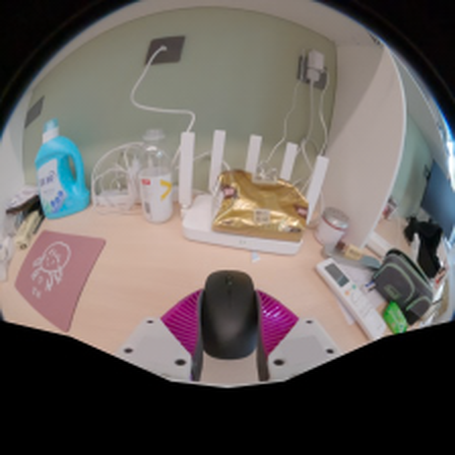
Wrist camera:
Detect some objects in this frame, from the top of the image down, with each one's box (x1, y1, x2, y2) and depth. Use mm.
1. clear plastic bottle: [138, 130, 173, 223]; 294 mm
2. white wifi router: [179, 130, 327, 256]; 342 mm
3. white can: [138, 169, 173, 223]; 298 mm
4. gold foil snack bag: [211, 171, 309, 242]; 289 mm
5. white can: [315, 207, 349, 246]; 322 mm
6. white remote control: [317, 258, 386, 339]; 226 mm

